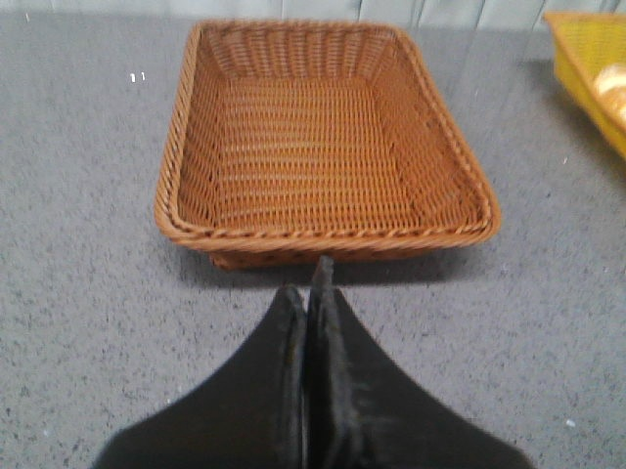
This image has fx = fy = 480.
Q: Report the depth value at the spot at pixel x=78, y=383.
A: 30.0 cm
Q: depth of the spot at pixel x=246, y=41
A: 54.5 cm
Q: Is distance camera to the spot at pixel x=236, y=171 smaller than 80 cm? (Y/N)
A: Y
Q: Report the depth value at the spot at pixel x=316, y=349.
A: 9.5 cm
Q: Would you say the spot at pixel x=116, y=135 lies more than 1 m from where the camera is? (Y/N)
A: N
